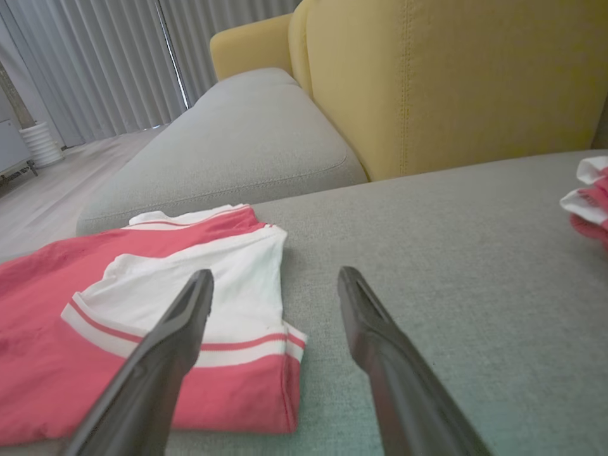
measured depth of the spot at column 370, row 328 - 8.1 cm.
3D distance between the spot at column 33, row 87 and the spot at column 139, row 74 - 112.0 cm.
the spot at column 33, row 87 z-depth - 302.1 cm.
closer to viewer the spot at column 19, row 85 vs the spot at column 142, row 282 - The spot at column 142, row 282.
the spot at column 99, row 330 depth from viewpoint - 17.0 cm.
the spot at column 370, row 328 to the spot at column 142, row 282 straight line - 17.5 cm.
